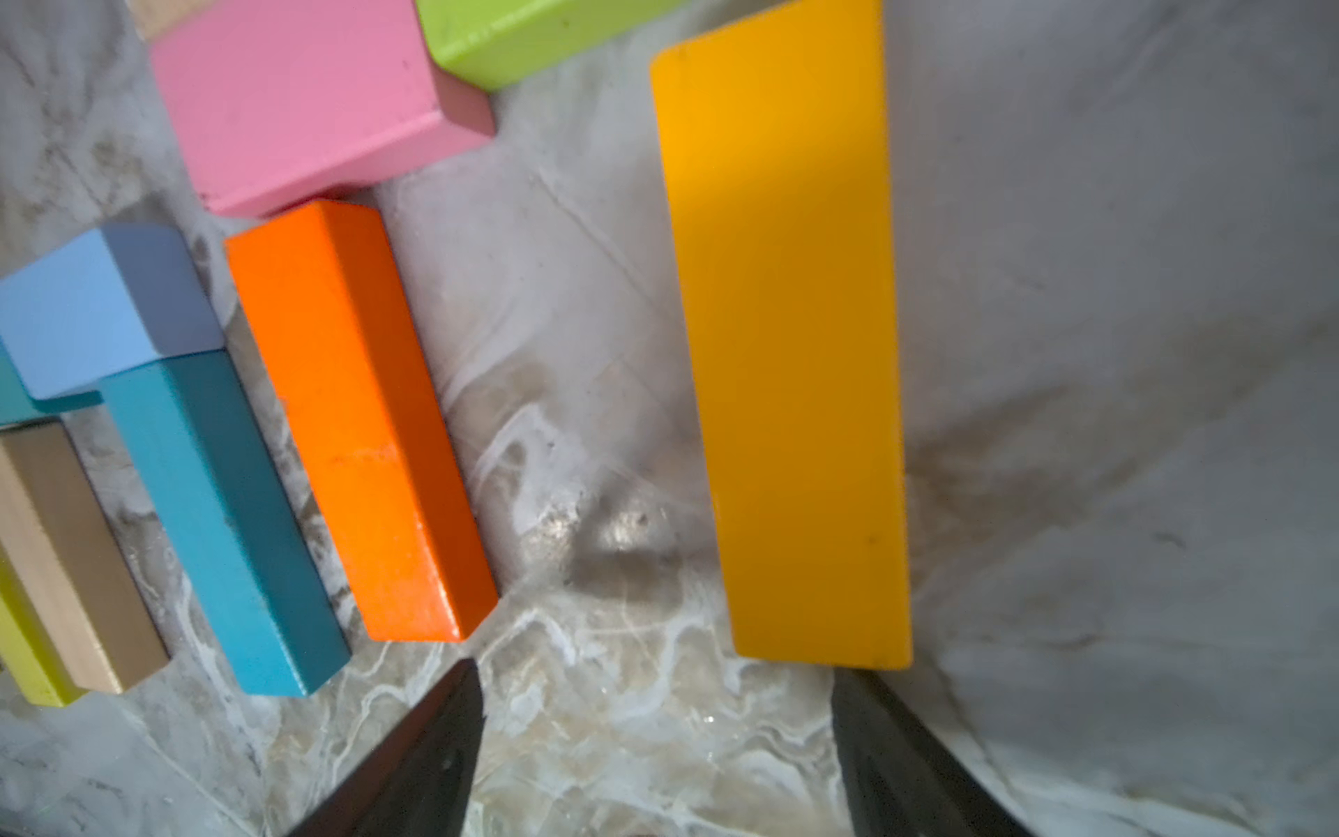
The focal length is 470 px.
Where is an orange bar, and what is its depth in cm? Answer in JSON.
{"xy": [314, 266], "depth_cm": 9.1}
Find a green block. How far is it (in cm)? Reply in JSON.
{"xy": [495, 42], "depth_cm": 7.2}
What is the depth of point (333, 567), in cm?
13.6
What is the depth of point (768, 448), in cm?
7.2
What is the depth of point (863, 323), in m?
0.063
